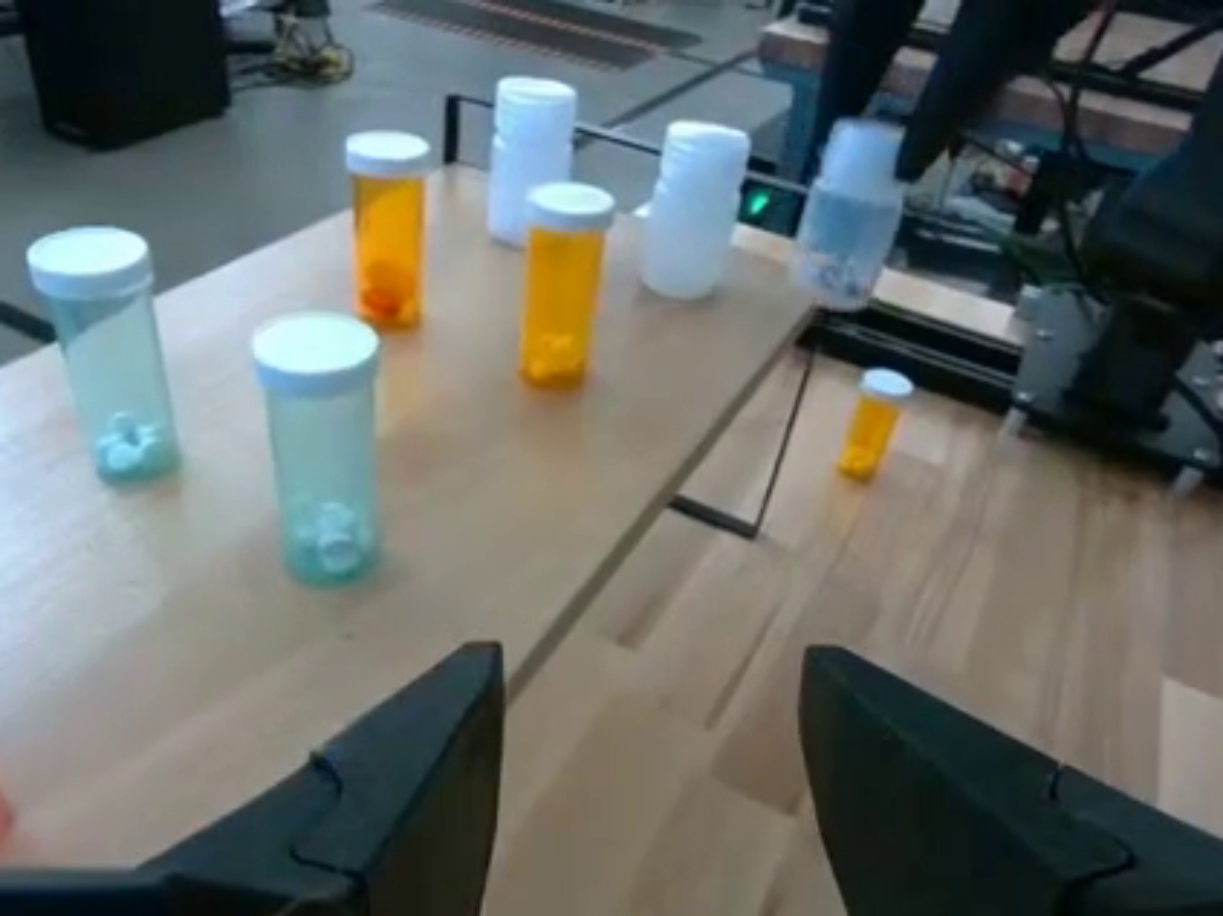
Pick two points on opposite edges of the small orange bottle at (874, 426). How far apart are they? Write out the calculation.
Real size ≈ 6.3 cm
Opposite edges: (860, 477), (891, 372)
Size in pixels = √((891 − 860)² + (477 − 372)²) = 109 px
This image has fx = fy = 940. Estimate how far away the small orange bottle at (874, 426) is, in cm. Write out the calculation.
Distance from the camera = focal length × real size ÷ size in pixels = 940 × 6.3 ÷ 109 = 54.3 cm
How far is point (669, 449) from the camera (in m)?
0.292
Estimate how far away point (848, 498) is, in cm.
53.3
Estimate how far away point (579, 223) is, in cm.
27.6
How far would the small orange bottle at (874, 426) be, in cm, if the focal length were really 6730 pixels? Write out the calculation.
Distance from the camera = focal length × real size ÷ size in pixels = 6730 × 6.3 ÷ 109 = 389.0 cm
